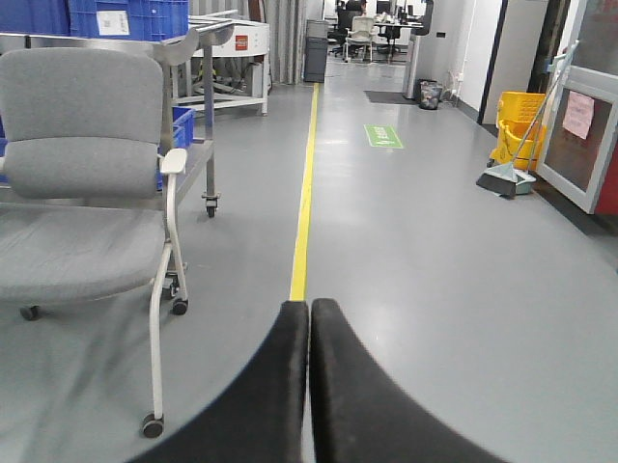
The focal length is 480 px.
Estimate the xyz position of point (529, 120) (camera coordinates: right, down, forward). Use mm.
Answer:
(1526, -661, 3304)

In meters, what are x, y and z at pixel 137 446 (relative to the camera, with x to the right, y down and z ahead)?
(-0.424, 0.577, 1.207)

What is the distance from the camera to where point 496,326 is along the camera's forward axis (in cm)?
174.0

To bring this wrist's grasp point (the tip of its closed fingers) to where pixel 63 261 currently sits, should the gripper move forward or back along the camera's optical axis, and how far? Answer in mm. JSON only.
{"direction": "forward", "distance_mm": 954}

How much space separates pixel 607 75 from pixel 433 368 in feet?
6.125

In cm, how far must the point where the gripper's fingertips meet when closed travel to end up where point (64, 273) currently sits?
106.3

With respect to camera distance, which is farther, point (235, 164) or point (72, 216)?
point (235, 164)

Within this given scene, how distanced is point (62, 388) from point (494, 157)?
3082mm

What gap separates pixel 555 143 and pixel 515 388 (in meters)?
1.925

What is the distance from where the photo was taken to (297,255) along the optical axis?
84.69 inches

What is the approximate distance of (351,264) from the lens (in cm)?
209.7

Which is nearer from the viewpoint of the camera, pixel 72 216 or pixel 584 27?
pixel 72 216

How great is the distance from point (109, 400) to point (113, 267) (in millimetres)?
451

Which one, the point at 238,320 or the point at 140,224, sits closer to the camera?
the point at 140,224

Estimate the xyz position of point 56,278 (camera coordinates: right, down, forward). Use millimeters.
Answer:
(-535, 133, 1031)

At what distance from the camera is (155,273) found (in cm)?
117.2

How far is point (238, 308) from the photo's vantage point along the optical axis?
69.07 inches

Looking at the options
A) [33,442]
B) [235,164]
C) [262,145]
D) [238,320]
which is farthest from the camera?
[262,145]

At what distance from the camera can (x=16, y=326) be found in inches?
62.55

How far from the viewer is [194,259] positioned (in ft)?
6.721

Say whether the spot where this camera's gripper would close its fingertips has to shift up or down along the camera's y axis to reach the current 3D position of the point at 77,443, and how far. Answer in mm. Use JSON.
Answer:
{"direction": "down", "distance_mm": 538}

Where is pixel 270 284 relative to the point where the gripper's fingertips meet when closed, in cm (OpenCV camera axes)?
(-14.6, 24.3, 179.5)

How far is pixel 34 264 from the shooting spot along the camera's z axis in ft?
3.487

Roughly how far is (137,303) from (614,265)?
6.854 feet

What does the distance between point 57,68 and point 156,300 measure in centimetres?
61.8

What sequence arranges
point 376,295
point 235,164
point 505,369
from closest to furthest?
point 505,369 < point 376,295 < point 235,164

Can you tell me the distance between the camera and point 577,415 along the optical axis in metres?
1.363
